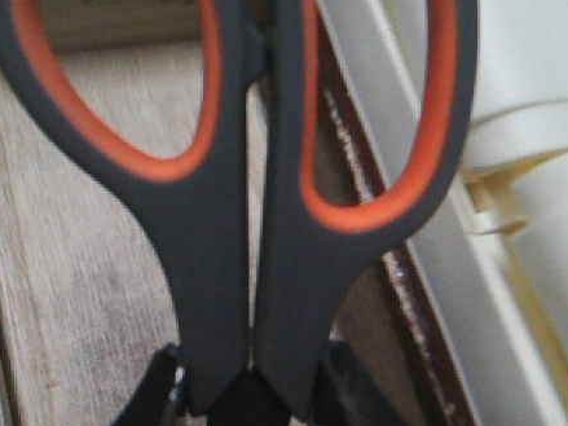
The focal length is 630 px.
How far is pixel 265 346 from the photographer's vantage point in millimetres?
108

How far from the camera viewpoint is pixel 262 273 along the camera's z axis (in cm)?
10.7

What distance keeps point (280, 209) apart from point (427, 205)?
24mm

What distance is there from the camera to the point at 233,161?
10.0cm

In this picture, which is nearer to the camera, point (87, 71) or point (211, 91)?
point (211, 91)

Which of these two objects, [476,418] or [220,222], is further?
[476,418]

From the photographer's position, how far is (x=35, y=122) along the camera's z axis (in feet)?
0.31

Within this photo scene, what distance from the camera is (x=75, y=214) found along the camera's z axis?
0.26 metres

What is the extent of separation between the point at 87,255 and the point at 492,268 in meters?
0.16

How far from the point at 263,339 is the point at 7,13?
0.213 ft

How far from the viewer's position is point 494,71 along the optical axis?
177mm

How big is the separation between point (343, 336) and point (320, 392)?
0.361ft

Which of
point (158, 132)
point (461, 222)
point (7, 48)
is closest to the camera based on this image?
point (7, 48)

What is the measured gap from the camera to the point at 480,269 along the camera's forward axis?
17.9 cm

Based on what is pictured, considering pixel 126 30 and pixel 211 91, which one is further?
pixel 126 30

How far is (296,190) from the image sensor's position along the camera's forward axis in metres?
0.10

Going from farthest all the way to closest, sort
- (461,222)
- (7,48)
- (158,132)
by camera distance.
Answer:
(158,132) > (461,222) > (7,48)

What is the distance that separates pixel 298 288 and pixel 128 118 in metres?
0.20

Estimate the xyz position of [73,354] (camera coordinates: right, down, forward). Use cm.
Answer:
(-8.1, 5.4, 23.8)

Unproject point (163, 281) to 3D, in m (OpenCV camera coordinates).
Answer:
(-0.050, 0.028, 0.260)

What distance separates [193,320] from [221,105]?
1.42 inches

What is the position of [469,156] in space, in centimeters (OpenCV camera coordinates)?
(5.1, -1.6, 18.2)

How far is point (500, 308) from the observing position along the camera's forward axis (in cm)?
17.5
